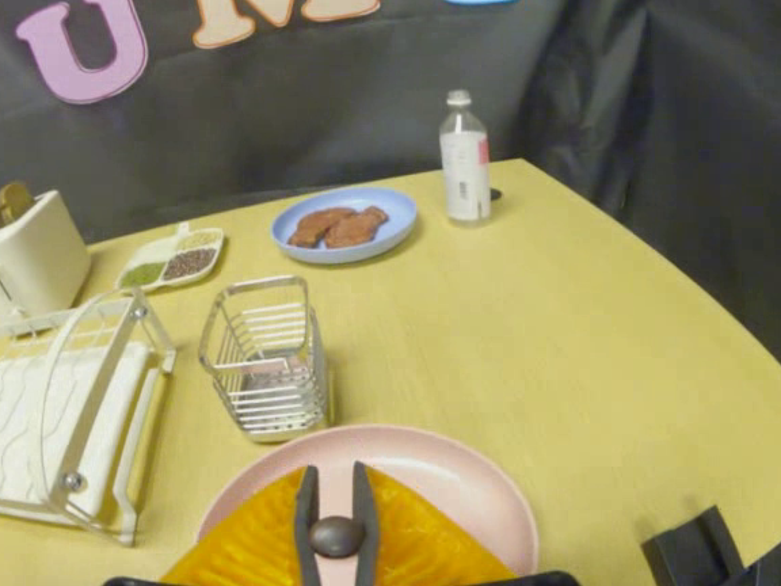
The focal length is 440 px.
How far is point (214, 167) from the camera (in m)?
0.83
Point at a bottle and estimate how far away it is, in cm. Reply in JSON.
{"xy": [458, 134], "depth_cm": 48.5}
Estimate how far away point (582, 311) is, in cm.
38.8
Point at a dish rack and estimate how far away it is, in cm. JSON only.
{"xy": [7, 419], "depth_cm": 37.2}
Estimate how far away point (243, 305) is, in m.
0.51
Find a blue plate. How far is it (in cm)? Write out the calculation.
Location: (357, 198)
Edge pixels: (275, 243), (415, 208)
Apparent size = sqrt((415 - 275)**2 + (243 - 208)**2) = 144 px
Physical size ~ 19.9 cm
Distance = focal length * physical size / apparent size = 440 * 19.9 / 144 = 60.8 cm
